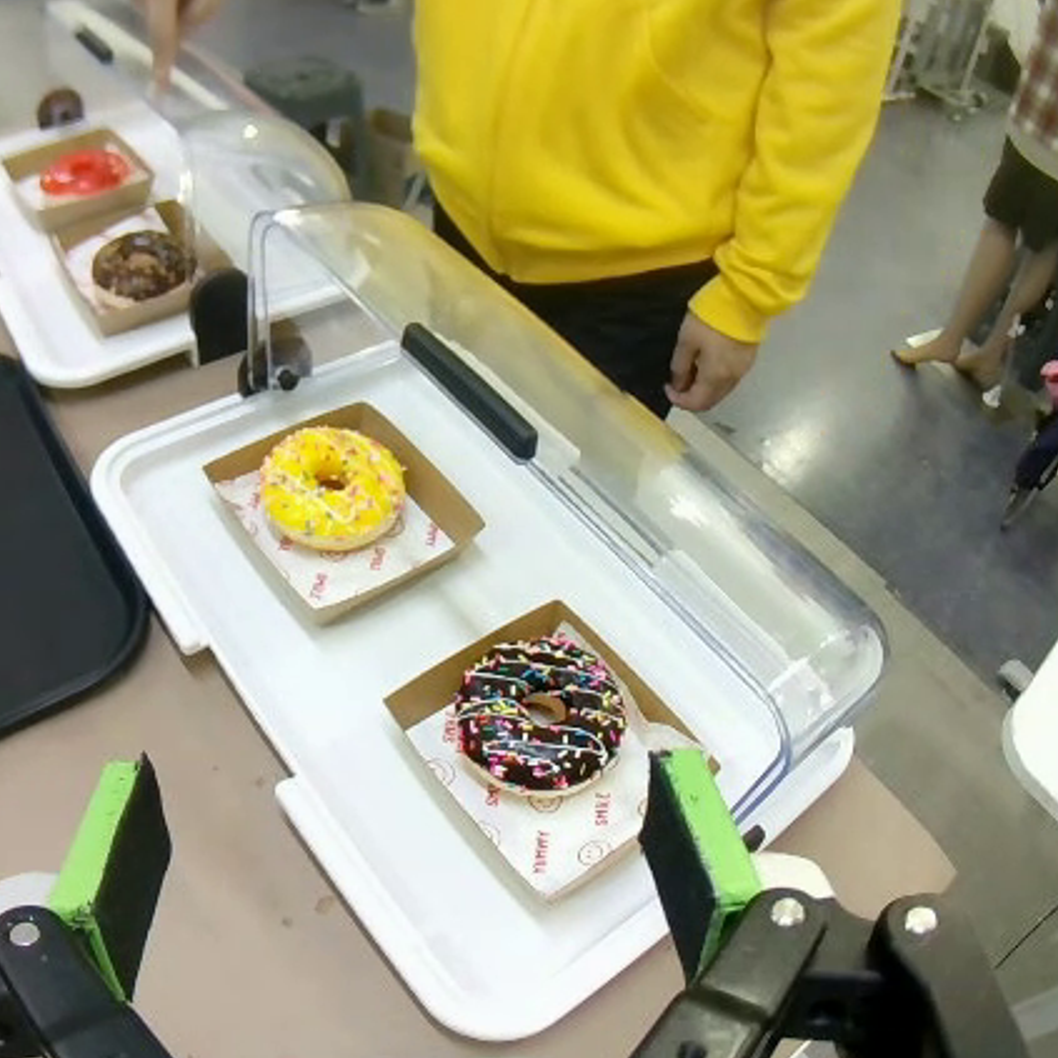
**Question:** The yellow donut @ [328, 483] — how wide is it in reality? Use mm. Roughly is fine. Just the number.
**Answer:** 89

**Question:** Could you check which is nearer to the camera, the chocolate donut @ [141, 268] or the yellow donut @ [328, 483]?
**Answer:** yellow donut

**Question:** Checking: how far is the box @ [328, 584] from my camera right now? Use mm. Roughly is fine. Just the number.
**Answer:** 553

